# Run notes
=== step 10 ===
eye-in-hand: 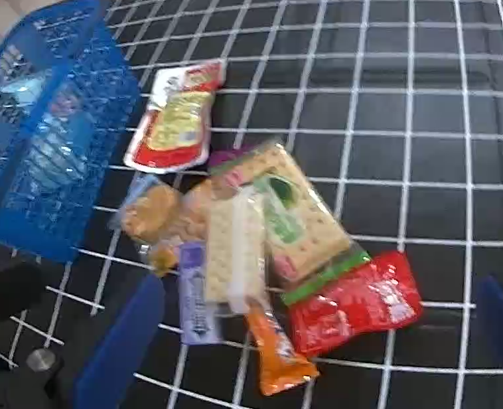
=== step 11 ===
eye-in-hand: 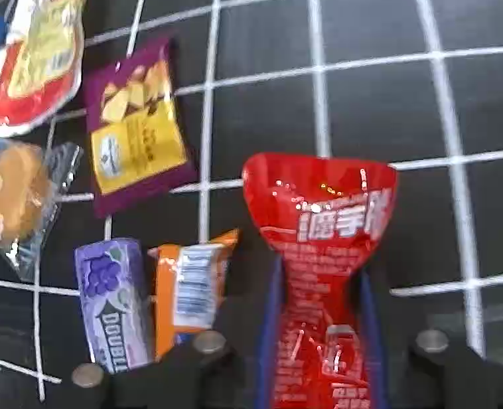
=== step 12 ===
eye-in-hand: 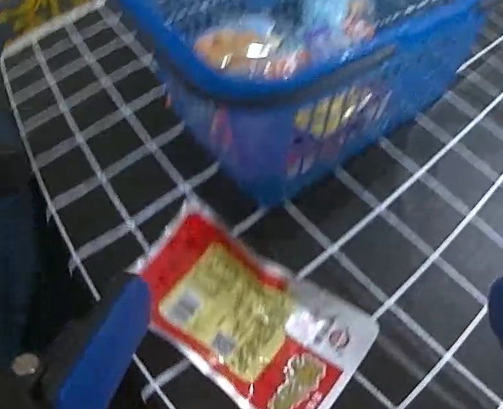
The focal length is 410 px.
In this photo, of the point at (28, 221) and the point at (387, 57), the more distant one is the point at (28, 221).
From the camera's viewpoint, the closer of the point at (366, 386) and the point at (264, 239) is the point at (366, 386).
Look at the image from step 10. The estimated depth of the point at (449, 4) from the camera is 36.7 centimeters.
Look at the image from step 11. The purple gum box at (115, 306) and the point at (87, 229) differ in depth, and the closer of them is the purple gum box at (115, 306).
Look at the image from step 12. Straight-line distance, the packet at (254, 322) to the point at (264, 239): 5.8 centimeters.
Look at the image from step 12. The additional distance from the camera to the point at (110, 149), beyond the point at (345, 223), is 4.6 centimeters.
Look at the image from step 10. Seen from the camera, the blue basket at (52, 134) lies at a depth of 32.6 centimeters.
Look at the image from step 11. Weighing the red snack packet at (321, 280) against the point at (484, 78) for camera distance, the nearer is the red snack packet at (321, 280).
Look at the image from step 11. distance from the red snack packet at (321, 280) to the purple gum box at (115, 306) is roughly 8.9 centimeters
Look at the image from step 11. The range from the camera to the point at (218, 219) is 16.9 centimeters.
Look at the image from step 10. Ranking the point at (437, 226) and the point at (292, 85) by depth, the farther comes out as the point at (292, 85).
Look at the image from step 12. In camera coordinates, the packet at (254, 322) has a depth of 23.6 centimeters.
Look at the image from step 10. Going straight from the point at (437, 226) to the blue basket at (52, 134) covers 32.8 centimeters.
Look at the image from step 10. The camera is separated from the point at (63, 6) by 37.7 centimeters.
